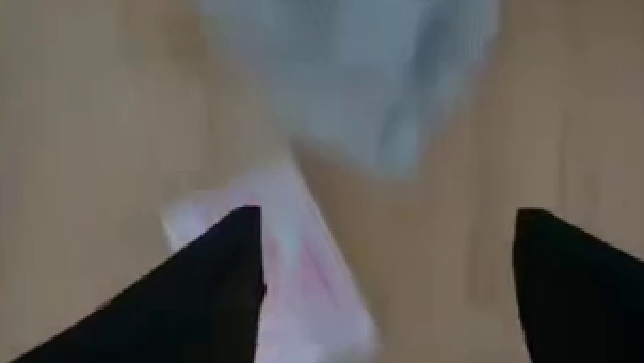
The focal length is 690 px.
Prompt: Of the point at x=139, y=291 and the point at x=429, y=28, which is a longer way from the camera?
Response: The point at x=429, y=28 is more distant.

Prompt: Straight-line distance, the point at x=429, y=317 to the point at x=233, y=278?
Response: Just about 10.4 inches.

Prompt: What's the camera depth reading for the point at x=600, y=60?
Response: Around 13.1 inches.

Prompt: Roughly how much farther back than the point at x=233, y=278 is the point at x=429, y=317?
Response: The point at x=429, y=317 is 9.9 inches farther back.

Prompt: how far away is the point at x=13, y=139 from the camera in this shot
Response: It's about 13.1 inches away.

